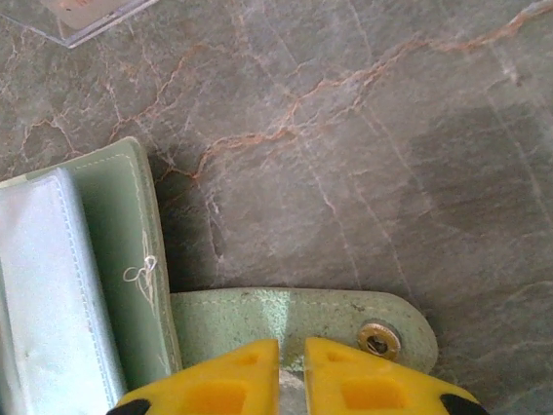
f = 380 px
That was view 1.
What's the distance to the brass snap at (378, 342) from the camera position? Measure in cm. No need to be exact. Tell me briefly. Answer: About 8 cm from the camera.
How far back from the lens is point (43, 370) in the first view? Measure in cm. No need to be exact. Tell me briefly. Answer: It's about 12 cm away.
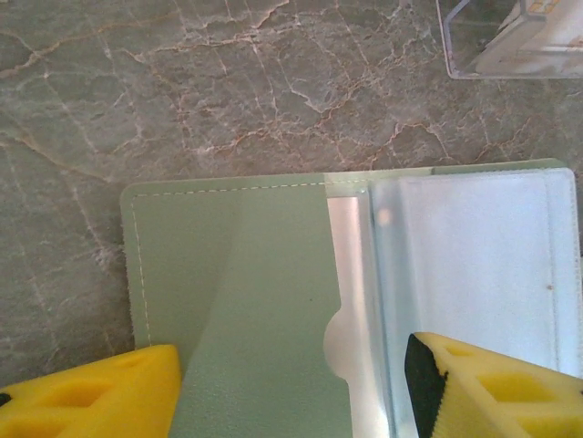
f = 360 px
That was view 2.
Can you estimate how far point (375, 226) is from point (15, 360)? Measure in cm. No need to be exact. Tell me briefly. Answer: roughly 11 cm
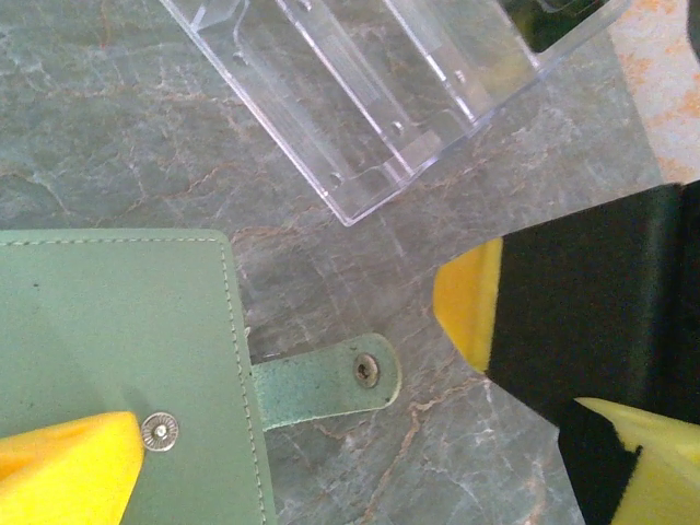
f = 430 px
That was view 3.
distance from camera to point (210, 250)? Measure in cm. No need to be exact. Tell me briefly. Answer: About 13 cm from the camera.
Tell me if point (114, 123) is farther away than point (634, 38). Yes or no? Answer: no
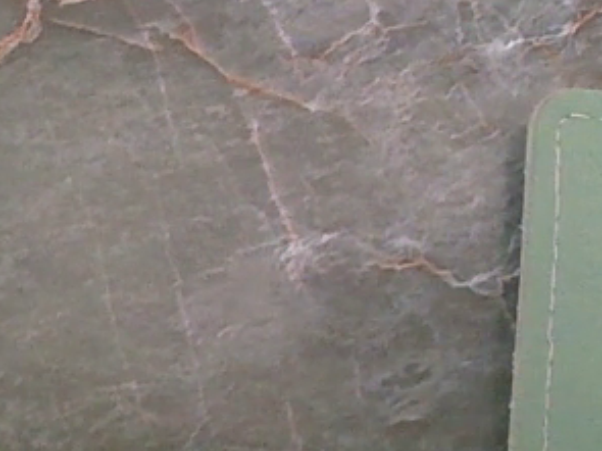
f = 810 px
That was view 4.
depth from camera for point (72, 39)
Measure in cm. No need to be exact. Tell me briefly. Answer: Point (72, 39) sits about 12 cm away.
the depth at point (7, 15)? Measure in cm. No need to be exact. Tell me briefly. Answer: The depth is 12 cm.
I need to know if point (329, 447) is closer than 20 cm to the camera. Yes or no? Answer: yes
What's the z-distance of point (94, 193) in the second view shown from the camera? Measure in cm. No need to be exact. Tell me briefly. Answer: The camera is 9 cm from point (94, 193) in the second view shown.
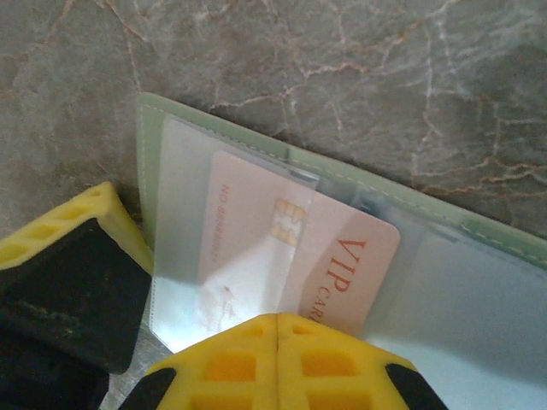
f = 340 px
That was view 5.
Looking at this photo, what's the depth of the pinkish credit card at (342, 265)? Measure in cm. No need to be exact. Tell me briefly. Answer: 9 cm, roughly.
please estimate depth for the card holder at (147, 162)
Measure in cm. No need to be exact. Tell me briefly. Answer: 13 cm.
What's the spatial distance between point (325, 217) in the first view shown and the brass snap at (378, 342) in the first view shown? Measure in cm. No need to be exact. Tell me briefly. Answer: Somewhere around 3 cm.
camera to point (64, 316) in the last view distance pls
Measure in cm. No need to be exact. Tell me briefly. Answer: Its depth is about 10 cm.
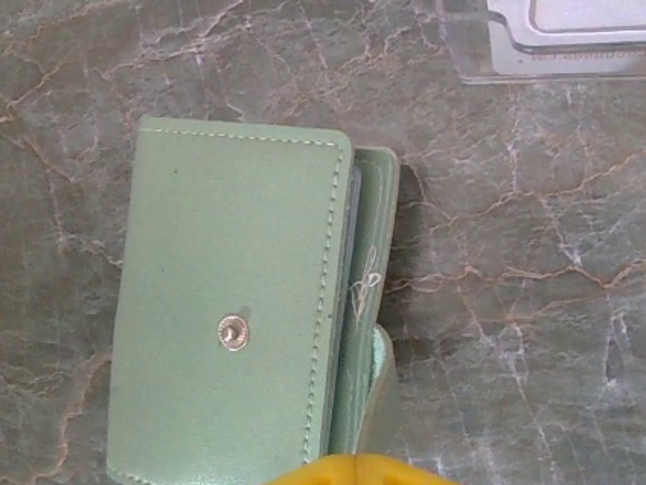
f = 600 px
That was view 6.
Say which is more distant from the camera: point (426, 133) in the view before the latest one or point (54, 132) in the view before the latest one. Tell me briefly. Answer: Point (54, 132) in the view before the latest one, it's more distant.
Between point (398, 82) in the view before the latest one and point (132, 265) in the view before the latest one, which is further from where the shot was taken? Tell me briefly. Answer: Looks like point (132, 265) in the view before the latest one.
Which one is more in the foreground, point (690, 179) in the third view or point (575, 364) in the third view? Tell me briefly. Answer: The nearer one is point (575, 364) in the third view.
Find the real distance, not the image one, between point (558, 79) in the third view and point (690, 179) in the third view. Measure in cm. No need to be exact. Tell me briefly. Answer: approx 27 cm
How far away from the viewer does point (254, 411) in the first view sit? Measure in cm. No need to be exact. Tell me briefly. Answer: Roughly 6 cm.
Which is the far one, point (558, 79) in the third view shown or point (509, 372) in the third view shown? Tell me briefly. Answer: That would be point (558, 79) in the third view shown.
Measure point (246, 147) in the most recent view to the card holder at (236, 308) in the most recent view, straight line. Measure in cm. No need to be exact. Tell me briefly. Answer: Looks like 4 cm.
